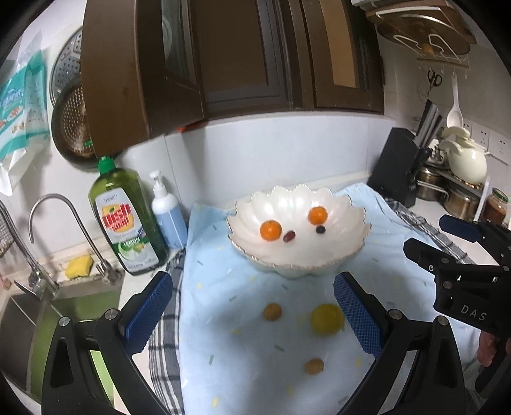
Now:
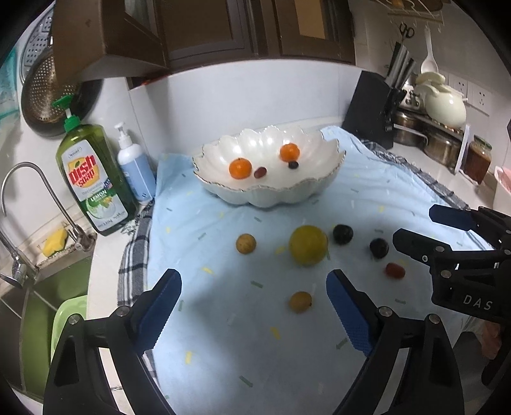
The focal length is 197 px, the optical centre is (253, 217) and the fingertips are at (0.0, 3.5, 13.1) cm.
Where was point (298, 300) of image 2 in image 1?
[313, 365]
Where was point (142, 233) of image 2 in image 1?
[174, 285]
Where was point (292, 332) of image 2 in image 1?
[304, 389]
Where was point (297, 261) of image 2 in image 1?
[315, 332]
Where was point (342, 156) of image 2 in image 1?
[367, 229]
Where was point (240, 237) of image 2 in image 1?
[268, 307]
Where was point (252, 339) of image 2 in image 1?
[271, 393]
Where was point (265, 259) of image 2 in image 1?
[288, 326]
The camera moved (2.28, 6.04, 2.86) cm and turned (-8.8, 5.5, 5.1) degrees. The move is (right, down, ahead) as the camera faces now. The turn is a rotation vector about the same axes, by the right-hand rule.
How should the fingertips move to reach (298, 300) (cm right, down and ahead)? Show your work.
Match in image 1: (313, 365)
Lens distortion: too large to triangulate
Depth by eye ≈ 18.4 cm
Right of the camera ≈ 4.6 cm
Down from the camera ≈ 8.5 cm
From the fingertips = (right, down, depth) - fingertips = (4.6, 8.5, 18.4) - (0.0, 3.5, 13.1) = (4.6, 5.0, 5.3) cm
Between the fingers? no
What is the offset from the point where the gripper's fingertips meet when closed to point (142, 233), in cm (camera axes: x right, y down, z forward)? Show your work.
Match in image 1: (174, 285)
Lens distortion: too large to triangulate
Depth by eye ≈ 29.7 cm
Right of the camera ≈ -18.9 cm
Down from the camera ≈ 2.8 cm
From the fingertips = (right, down, depth) - fingertips = (-18.9, 2.8, 29.7) - (0.0, 3.5, 13.1) = (-18.9, -0.7, 16.6) cm
Between the fingers? no
